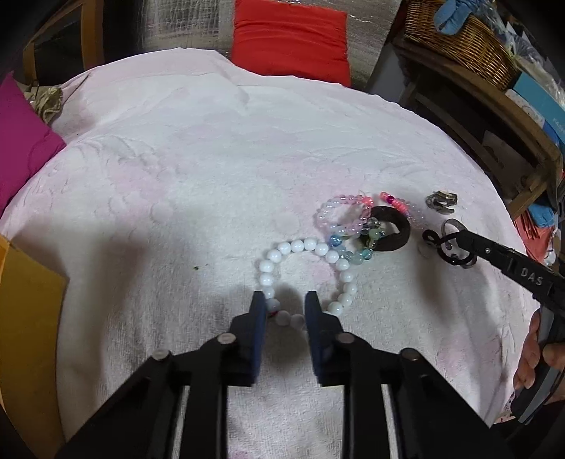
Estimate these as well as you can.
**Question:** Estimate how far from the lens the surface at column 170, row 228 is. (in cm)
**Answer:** approximately 14.7 centimetres

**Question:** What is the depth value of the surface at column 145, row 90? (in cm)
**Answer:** approximately 27.2 centimetres

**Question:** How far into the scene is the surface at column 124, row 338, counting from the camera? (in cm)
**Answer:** approximately 9.9 centimetres

